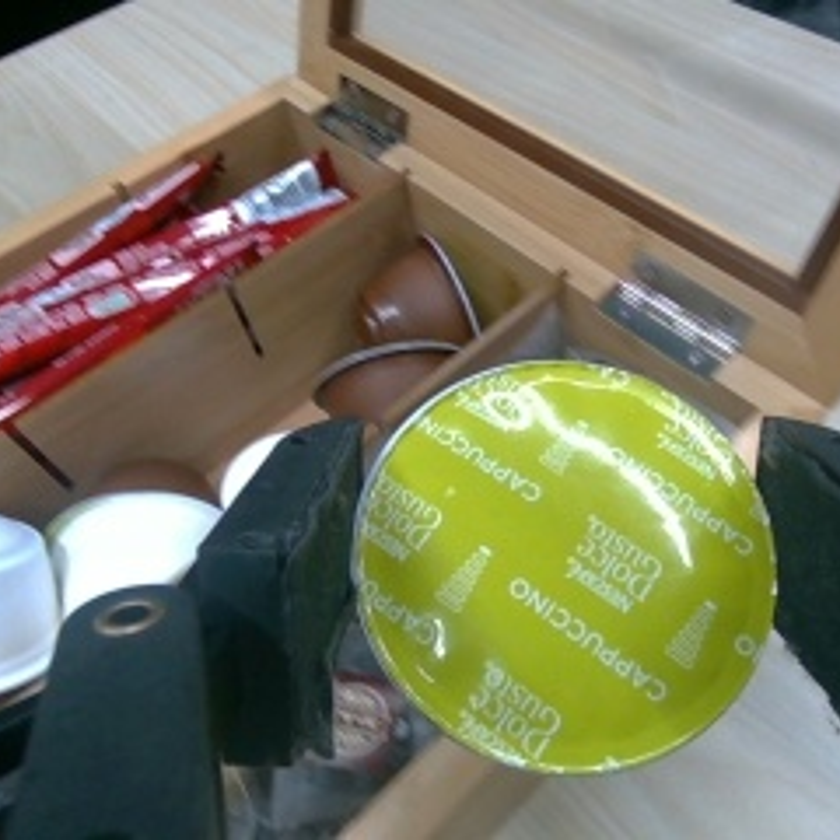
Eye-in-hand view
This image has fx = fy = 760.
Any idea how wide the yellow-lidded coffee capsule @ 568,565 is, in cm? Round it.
about 5 cm
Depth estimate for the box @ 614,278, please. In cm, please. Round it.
about 22 cm
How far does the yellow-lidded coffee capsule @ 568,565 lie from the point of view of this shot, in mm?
about 85 mm
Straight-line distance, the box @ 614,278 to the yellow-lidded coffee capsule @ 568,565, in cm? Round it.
about 15 cm
